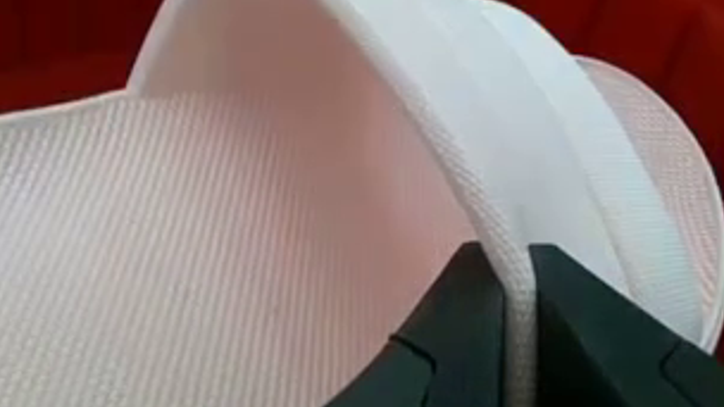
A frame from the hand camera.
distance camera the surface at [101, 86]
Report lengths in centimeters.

About 43 cm.

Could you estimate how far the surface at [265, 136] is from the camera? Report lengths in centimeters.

It's about 18 cm away.

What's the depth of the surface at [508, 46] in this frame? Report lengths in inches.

It's 5 in away.

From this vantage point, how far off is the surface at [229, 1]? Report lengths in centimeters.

The surface at [229, 1] sits about 16 cm away.

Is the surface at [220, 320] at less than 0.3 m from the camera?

Yes.

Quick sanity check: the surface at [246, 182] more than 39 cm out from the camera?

No.

